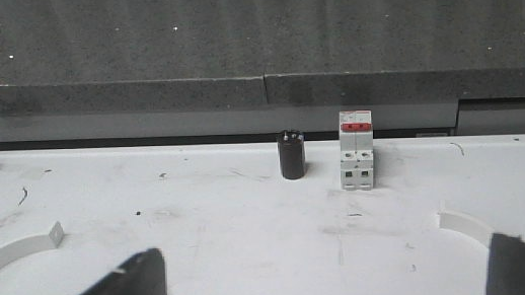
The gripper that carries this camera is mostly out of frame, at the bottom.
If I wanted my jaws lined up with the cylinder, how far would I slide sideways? Roughly 4 cm left for the cylinder.
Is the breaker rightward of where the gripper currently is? yes
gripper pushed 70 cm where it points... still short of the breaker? no
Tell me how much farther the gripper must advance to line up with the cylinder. It's 41 cm.
